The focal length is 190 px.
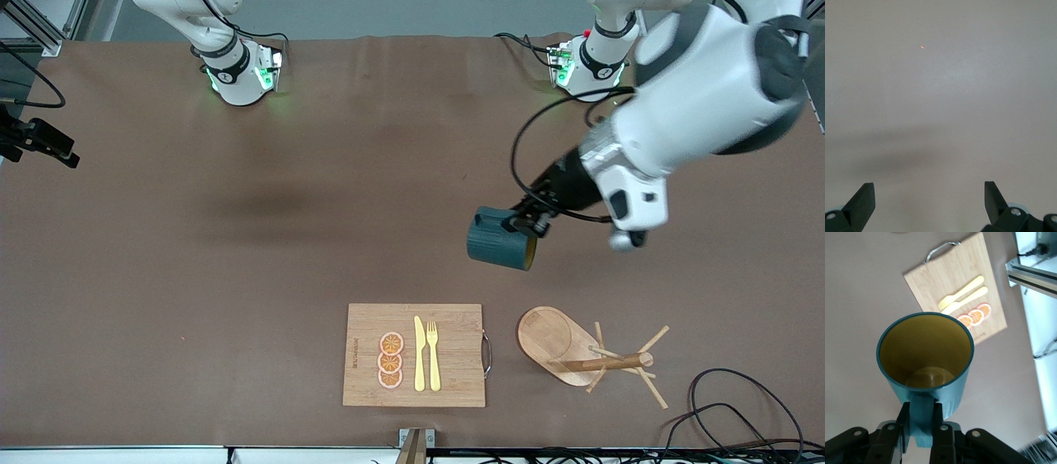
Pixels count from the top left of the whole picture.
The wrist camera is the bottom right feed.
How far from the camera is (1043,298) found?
696 mm

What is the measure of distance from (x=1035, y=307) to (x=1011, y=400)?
506mm

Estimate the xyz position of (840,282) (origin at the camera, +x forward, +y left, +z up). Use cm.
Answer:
(47.5, 26.1, 17.0)

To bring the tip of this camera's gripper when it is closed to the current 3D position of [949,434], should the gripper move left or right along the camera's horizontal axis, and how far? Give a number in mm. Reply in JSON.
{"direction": "right", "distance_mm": 22}

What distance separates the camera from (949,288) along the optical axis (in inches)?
21.79

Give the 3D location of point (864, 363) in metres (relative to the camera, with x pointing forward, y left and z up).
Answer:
(0.619, 0.256, -0.051)

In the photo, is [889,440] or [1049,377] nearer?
[889,440]

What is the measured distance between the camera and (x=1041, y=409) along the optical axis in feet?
3.675

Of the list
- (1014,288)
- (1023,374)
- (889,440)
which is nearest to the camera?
(889,440)

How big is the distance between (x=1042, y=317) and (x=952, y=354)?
0.671m

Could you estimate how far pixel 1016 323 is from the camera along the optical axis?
28.23 inches

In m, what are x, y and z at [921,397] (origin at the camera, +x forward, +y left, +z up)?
(0.138, 0.015, -0.037)

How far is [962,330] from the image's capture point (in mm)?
169

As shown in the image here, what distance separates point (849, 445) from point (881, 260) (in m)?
0.483

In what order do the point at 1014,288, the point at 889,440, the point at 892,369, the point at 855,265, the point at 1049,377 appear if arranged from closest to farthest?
the point at 889,440 < the point at 892,369 < the point at 855,265 < the point at 1014,288 < the point at 1049,377

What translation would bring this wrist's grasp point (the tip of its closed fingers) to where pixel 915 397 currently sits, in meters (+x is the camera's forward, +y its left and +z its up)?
(-0.024, 0.002, 0.027)

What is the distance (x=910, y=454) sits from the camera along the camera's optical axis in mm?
980

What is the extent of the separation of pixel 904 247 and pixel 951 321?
0.397 metres

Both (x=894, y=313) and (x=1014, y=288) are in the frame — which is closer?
(x=894, y=313)

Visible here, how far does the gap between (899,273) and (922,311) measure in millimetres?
128

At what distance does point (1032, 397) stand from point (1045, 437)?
0.495 metres

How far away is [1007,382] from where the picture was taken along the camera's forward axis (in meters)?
0.893

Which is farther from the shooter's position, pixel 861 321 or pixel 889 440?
pixel 861 321

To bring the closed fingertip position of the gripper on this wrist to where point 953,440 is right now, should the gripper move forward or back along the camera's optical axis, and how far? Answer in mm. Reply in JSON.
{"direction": "back", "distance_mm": 60}

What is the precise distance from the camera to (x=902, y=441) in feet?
0.407

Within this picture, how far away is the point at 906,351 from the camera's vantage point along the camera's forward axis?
0.200 metres

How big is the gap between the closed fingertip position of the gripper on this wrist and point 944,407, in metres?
0.022
